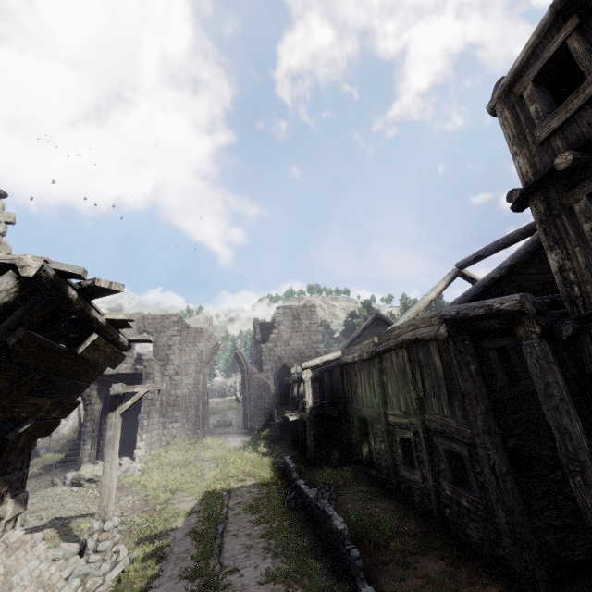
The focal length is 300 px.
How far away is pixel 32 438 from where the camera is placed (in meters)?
6.60

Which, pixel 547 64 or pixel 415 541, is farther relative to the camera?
pixel 415 541

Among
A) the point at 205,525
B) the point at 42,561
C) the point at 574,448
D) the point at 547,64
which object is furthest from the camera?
the point at 205,525

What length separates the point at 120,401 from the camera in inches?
357

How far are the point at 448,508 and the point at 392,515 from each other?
1993mm

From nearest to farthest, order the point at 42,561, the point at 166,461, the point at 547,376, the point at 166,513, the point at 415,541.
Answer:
the point at 547,376 < the point at 42,561 < the point at 415,541 < the point at 166,513 < the point at 166,461

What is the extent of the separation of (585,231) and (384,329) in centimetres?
1812

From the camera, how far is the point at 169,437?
23328 mm

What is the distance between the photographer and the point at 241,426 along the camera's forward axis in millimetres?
26469

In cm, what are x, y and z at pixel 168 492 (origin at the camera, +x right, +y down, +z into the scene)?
(-543, 839, 1263)

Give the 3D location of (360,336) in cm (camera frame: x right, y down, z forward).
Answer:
(485, 304, 2234)

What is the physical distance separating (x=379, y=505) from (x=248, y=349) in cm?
7064

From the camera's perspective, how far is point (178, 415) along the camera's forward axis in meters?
24.0

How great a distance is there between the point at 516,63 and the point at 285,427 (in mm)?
23925

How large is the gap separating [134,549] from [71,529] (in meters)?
3.81

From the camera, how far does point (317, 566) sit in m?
7.15

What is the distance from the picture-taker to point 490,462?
6578 millimetres

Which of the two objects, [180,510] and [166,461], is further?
[166,461]

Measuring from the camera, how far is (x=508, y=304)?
610 centimetres

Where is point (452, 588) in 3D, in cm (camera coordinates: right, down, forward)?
(315, 588, 595)

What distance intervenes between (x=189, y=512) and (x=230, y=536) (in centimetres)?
267

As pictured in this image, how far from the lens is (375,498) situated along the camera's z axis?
35.0 feet

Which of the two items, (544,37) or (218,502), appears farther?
(218,502)
